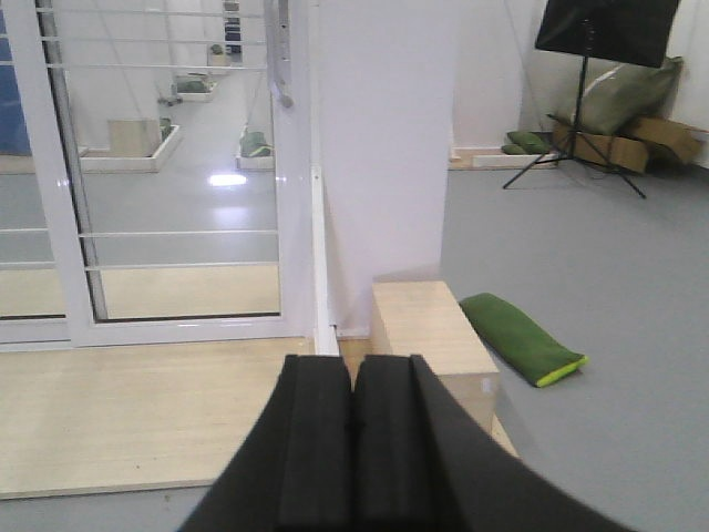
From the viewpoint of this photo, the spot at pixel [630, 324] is 2.029 m away.
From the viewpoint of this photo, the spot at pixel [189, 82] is 1.497 m away.
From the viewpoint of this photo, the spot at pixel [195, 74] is 1.492 m away.
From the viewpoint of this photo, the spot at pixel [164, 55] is 1.463 m away.
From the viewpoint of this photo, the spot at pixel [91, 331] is 1.715 m away.
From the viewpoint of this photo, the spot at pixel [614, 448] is 1.435 m away.
